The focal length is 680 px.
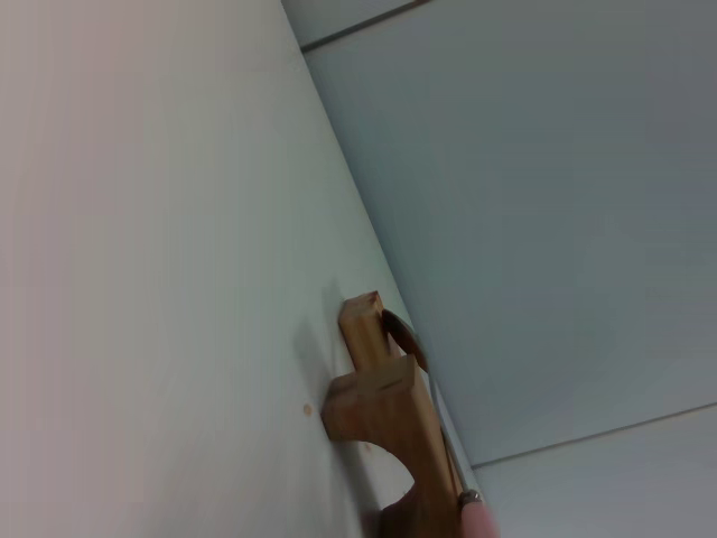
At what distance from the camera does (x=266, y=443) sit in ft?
0.51

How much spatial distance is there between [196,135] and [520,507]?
57.7 cm

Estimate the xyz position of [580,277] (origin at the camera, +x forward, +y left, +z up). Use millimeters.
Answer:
(523, -175, -4)

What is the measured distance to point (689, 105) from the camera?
0.46 metres

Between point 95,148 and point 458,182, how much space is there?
15.04 inches

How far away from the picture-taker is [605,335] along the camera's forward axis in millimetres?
551

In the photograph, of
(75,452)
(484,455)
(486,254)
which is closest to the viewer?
(75,452)

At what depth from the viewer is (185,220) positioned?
15.3 centimetres

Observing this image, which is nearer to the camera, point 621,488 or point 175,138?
point 175,138

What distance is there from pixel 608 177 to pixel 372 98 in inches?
6.91

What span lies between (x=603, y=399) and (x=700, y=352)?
86 mm

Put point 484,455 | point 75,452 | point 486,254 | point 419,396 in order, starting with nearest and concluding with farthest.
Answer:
point 75,452 < point 419,396 < point 486,254 < point 484,455

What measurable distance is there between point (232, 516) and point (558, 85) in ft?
1.29

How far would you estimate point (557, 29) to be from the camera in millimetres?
430

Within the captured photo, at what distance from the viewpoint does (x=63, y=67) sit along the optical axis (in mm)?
121

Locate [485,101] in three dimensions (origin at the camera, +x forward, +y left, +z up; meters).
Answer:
(0.454, -0.089, 0.113)

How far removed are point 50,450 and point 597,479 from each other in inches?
24.93

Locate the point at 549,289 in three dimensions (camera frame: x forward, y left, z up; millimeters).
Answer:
(528, -153, -14)

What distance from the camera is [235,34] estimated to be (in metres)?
0.27

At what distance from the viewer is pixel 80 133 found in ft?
0.39

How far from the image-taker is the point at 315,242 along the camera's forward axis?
28.1cm

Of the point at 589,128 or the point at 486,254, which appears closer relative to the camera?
the point at 589,128

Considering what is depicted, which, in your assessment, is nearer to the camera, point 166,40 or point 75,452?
point 75,452
